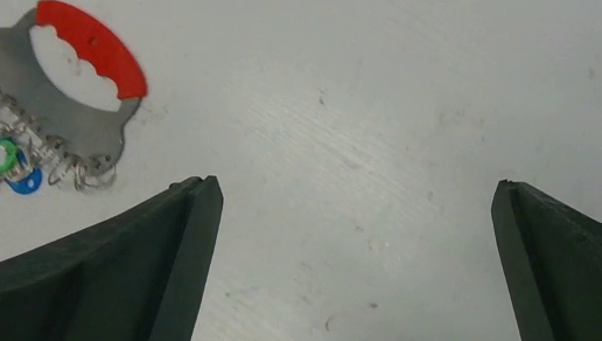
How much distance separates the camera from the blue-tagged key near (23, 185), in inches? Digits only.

14.8

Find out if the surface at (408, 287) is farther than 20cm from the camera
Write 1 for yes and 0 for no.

1

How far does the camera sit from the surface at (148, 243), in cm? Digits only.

10.6

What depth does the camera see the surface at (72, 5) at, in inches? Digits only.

15.3

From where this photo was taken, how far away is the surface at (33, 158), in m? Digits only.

0.379

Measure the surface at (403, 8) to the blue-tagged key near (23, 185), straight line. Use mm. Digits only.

288

